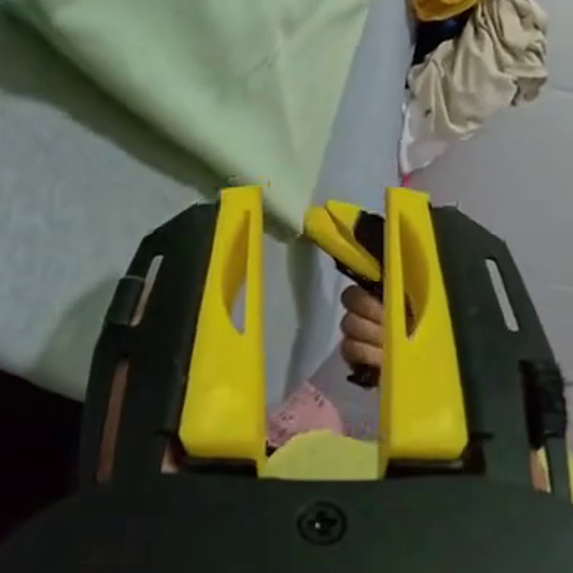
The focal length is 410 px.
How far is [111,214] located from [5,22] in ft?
0.298

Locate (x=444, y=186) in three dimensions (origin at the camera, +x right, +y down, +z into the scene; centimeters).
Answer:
(52.8, -32.4, 129.4)

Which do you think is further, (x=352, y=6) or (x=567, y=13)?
(x=567, y=13)

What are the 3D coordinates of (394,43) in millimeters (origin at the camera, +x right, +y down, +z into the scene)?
(175, -396, 588)

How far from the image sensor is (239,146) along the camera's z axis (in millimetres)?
236

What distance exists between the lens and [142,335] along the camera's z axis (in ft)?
0.269

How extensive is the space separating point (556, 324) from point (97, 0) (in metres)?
1.587

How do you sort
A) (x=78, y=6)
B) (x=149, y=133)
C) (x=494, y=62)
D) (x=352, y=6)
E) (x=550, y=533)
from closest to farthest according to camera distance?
(x=550, y=533) → (x=78, y=6) → (x=149, y=133) → (x=352, y=6) → (x=494, y=62)

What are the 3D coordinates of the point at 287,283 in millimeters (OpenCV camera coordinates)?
(1, -3, 399)

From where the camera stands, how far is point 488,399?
70mm

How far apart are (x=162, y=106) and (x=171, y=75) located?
15 millimetres

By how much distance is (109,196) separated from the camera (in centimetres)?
16.9

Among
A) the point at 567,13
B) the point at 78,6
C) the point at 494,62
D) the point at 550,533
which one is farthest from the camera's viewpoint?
the point at 567,13

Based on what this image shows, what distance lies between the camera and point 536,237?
122.6 centimetres

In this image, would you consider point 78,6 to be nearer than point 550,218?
Yes

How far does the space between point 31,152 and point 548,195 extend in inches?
56.08

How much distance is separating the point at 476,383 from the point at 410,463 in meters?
0.019

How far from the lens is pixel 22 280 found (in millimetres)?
140

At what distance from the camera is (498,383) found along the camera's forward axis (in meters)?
0.072

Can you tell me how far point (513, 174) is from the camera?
118.9 centimetres

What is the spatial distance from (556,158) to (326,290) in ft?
3.531

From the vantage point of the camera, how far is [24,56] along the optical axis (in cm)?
11.0
